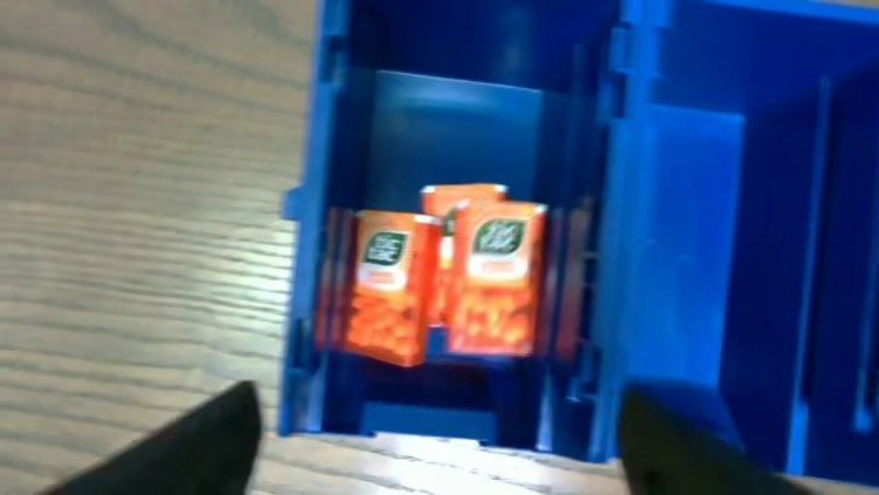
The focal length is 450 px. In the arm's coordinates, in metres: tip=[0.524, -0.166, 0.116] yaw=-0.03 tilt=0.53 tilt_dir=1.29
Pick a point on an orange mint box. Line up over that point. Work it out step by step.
Orange mint box: at (398, 235)
Going straight down, the gripper lands at: (413, 343)
Error right in the picture ≈ -0.007 m
Error up in the picture ≈ 0.044 m
Picture right, in the arm's axes = (cos(yaw), sin(yaw)) = (cos(-0.03), sin(-0.03)) = (1.000, -0.030)
Picture up, in the arm's axes = (-sin(yaw), cos(yaw)) = (0.030, 1.000)
Move = error right × picture right + error up × picture up = -0.007 × (1.000, -0.030) + 0.044 × (0.030, 1.000) = (-0.006, 0.044) m
Goal = tip + move = (0.524, -0.166) + (-0.006, 0.044) = (0.518, -0.122) m
Distance to move = √((-0.006)² + 0.044²) = 0.044 m
Already lined up (within 0.02 m)? 0.044 ≥ 0.02, so no
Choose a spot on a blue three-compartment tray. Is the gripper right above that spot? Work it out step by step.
Blue three-compartment tray: at (673, 117)
Going straight down, the gripper lands at: (413, 343)
Error right in the picture ≈ 0.129 m
Error up in the picture ≈ 0.108 m
Picture right, in the arm's axes = (cos(yaw), sin(yaw)) = (cos(-0.03), sin(-0.03)) = (1.000, -0.030)
Picture up, in the arm's axes = (-sin(yaw), cos(yaw)) = (0.030, 1.000)
Move = error right × picture right + error up × picture up = 0.129 × (1.000, -0.030) + 0.108 × (0.030, 1.000) = (0.132, 0.104) m
Goal = tip + move = (0.524, -0.166) + (0.132, 0.104) = (0.656, -0.062) m
Distance to move = √(0.132² + 0.104²) = 0.168 m
Lined up (within 0.02 m)? 0.168 ≥ 0.02, so no
